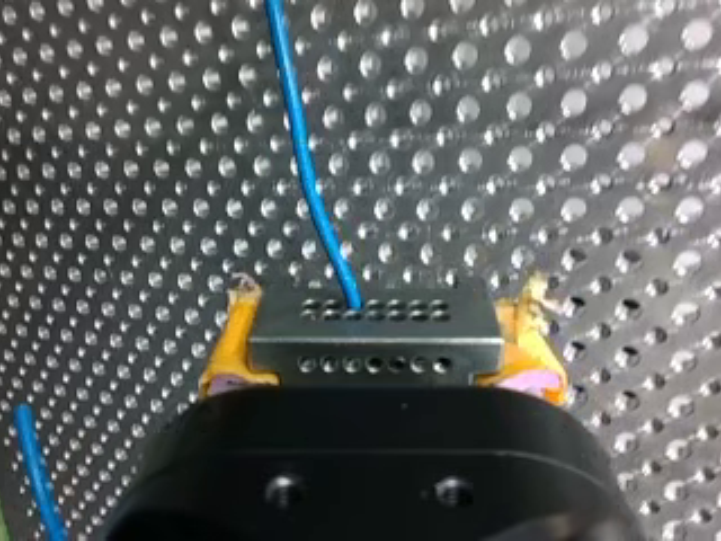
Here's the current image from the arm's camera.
What is the distance between the camera and the point at [379, 406]? Answer in cm. -> Roughly 8.5 cm.
Can you measure the point at [140, 206] to the point at [559, 235]? Answer in cm. -> Somewhere around 21.8 cm.
What depth would a depth sensor at the camera report for the point at [602, 100]? Answer in cm. -> It's about 24.3 cm away.
Distance of the point at [278, 260] from the lens? Answer in cm. -> Estimated at 32.9 cm.
Report the depth value at the point at [559, 235]. Answer in cm. -> The camera is 26.5 cm from the point at [559, 235].
In this picture, how far from the camera is the point at [140, 206]? Answer in cm. -> Approximately 36.0 cm.
Report the depth value at the point at [652, 305]. Answer in cm. -> 25.8 cm.
